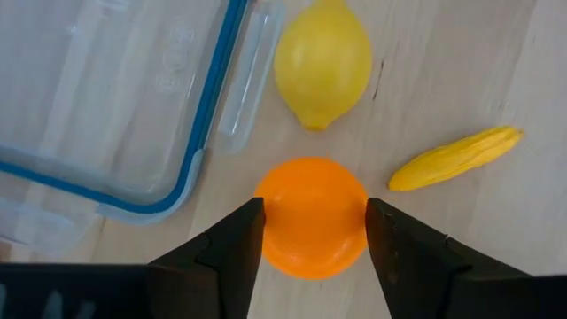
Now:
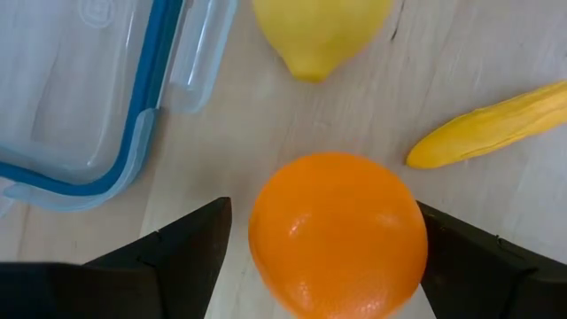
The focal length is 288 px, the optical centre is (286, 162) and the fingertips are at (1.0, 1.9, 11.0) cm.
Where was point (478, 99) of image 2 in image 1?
[439, 140]
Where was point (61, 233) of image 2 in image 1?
[127, 242]
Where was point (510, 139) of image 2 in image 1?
[461, 169]
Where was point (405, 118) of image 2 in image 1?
[386, 154]
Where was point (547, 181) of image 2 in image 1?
[496, 200]
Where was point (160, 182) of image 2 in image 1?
[203, 205]
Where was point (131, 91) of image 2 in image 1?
[188, 137]
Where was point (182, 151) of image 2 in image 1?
[222, 182]
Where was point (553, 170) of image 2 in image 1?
[500, 192]
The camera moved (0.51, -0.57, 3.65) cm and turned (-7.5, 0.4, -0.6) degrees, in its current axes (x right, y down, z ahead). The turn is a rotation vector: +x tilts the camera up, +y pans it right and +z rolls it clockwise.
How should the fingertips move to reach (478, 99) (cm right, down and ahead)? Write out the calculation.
Match in image 1: (439, 140)
Lens distortion: small
Without the rotation = (439, 140) rotated by (7.5, -0.4, 0.6) degrees = (440, 103)
Parallax in x = 440 − 478 = -38 px
Pixels from centre = 440 − 286 = 154 px
Depth = (focal length × move right − pixels from centre × move ahead) / parallax = (288 × 0.51 − 154 × 3.65) / (-38) = (146.88 − 562.1) / (-38) = -415.22 / (-38) = 10.9 cm
Right of the camera = (x − centre x) × depth / focal length = (478 − 286) × 10.9 / 288 = 7.3 cm
Down from the camera = (y − centre y) × depth / focal length = (99 − 162) × 10.9 / 288 = -2.4 cm
From the fingertips = (right, down, depth) − fingertips = (7.3, -2.4, 10.9) − (1.0, 1.9, 11.0) = (6.3, -4.3, -0.1) cm
Is that point where the fingertips would close? no
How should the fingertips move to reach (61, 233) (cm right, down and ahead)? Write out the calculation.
Match in image 1: (127, 242)
Lens distortion: small
Without the rotation = (127, 242) rotated by (7.5, -0.4, 0.6) degrees = (128, 201)
Parallax in x = 128 − 61 = 67 px
Pixels from centre = 128 − 286 = -158 px
Depth = (focal length × move right − pixels from centre × move ahead) / parallax = (288 × 0.51 − (-158) × 3.65) / 67 = (146.88 − (-576.7)) / 67 = 723.58 / 67 = 10.8 cm
Right of the camera ≈ -8.6 cm
Down from the camera ≈ 2.7 cm
From the fingertips = (right, down, depth) − fingertips = (-8.6, 2.7, 10.8) − (1.0, 1.9, 11.0) = (-9.6, 0.8, -0.2) cm
Is that point where the fingertips would close? no
